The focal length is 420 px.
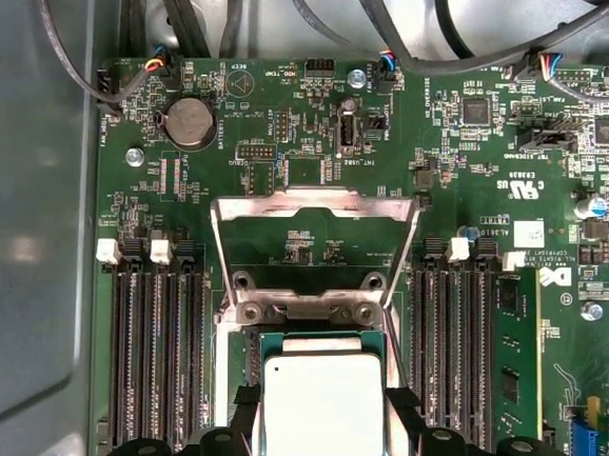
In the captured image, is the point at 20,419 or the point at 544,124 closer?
the point at 20,419

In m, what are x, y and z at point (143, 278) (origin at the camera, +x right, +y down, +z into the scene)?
(-0.066, 0.021, 0.170)

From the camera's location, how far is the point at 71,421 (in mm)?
158

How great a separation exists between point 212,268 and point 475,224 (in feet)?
0.37

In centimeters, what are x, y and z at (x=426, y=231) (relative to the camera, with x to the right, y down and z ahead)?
(5.2, 0.1, 17.8)

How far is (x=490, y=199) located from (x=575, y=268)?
0.05 m

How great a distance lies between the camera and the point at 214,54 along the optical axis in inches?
7.80

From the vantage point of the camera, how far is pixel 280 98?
18.1cm

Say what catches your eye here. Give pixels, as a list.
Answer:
- cpu cover (312, 200)

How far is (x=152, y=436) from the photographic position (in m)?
0.17

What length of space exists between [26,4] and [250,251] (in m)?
0.11

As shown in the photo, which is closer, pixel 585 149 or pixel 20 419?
pixel 20 419

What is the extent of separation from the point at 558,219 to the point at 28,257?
0.21 meters

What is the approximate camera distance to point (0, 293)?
122mm

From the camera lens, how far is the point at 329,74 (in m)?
0.18

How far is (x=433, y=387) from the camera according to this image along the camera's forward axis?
6.72 inches

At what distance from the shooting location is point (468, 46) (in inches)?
7.86

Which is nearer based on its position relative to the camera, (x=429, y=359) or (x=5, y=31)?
(x=5, y=31)
